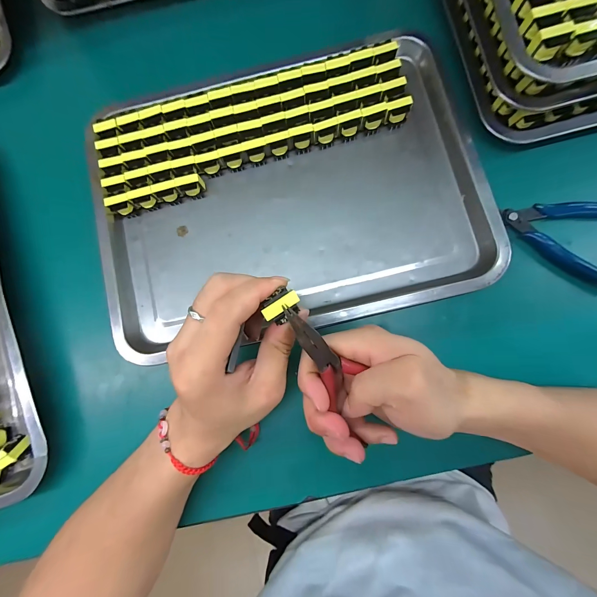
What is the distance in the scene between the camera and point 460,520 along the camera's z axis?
1.003 feet

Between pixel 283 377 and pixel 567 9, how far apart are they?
347mm

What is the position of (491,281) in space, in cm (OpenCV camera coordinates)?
(17.2, -1.5, 24.7)

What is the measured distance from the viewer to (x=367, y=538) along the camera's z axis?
0.318m

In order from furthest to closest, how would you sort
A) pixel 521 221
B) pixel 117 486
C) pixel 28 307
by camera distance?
pixel 28 307 → pixel 521 221 → pixel 117 486

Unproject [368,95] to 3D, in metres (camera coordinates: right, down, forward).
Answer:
(0.069, -0.200, 0.275)

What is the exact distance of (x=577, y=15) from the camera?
21.6 centimetres

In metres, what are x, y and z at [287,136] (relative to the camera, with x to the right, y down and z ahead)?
(-0.011, -0.160, 0.275)

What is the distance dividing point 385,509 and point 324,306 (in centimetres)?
27.5

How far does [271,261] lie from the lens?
28.5cm

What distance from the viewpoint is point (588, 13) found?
0.706 ft

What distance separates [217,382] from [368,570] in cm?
28.7

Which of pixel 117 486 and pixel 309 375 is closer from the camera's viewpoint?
pixel 309 375

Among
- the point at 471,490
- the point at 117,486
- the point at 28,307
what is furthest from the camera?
the point at 471,490

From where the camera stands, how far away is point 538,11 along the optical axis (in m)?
0.212

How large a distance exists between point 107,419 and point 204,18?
0.509m

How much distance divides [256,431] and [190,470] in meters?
0.073

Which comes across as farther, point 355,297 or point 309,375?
point 355,297

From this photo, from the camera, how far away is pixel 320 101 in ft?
0.904

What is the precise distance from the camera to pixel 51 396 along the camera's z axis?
0.274 m

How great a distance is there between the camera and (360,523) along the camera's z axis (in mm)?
338

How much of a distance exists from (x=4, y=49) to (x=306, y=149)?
366 mm

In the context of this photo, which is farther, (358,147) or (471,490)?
(471,490)
